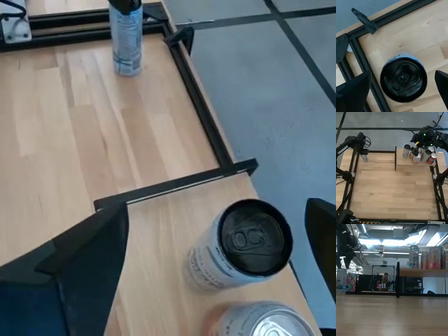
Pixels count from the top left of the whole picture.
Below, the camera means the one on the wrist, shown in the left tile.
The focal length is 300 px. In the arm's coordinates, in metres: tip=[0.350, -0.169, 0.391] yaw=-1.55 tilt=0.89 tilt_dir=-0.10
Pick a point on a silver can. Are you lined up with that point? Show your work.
Silver can: pixel (249, 245)
Spot straight below the gripper: (163, 302)
Offset right in the picture ≈ 0.045 m
Offset up in the picture ≈ 0.020 m
Picture right, in the arm's axes = (cos(yaw), sin(yaw)) = (cos(-1.55), sin(-1.55)) = (0.021, -1.000)
Picture up, in the arm's axes = (-sin(yaw), cos(yaw)) = (1.000, 0.021)
Move = offset right × picture right + offset up × picture up = 0.045 × (0.021, -1.000) + 0.020 × (1.000, 0.021) = (0.021, -0.045) m
Goal = tip + move = (0.350, -0.169) + (0.021, -0.045) = (0.371, -0.214) m
Distance to move = √(0.021² + (-0.045)²) = 0.050 m
Lined up (within 0.02 m)? 0.050 ≥ 0.02, so no
